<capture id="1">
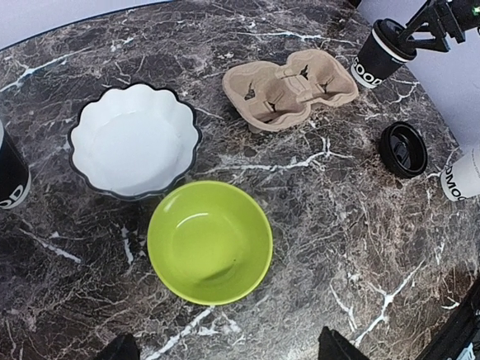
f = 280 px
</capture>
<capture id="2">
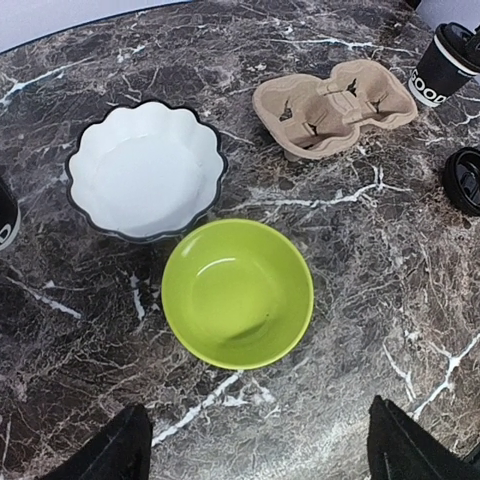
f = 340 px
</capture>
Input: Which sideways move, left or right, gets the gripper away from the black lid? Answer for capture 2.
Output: Left
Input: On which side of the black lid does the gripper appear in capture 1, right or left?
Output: Left
